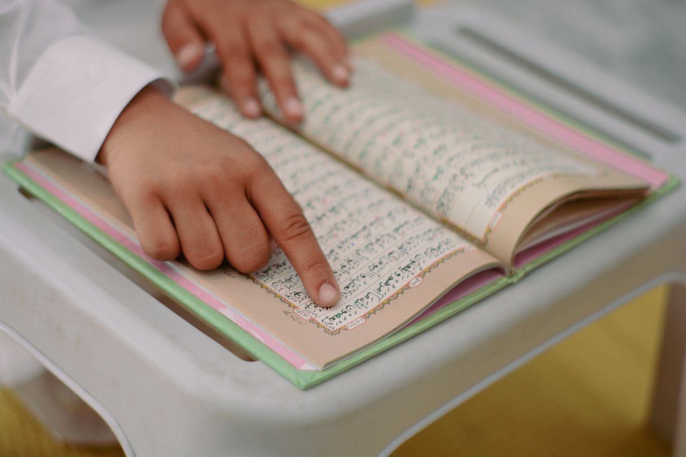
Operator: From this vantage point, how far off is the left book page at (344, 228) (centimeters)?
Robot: Its depth is about 53.0 centimeters.
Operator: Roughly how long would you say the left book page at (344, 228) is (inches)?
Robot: About 8.4 inches, I think.
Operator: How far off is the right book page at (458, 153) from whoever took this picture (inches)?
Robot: Depth: 21.9 inches.
